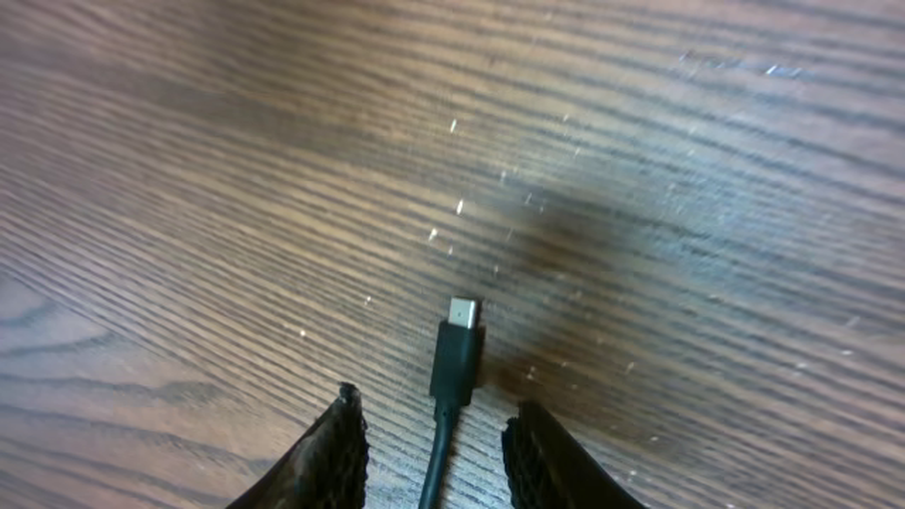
Q1. Along the gripper's forward direction, how far do the fingertips have left to the black connector at [456, 351]? [cm] No need to be exact. Leave out the unit.
A1. 3

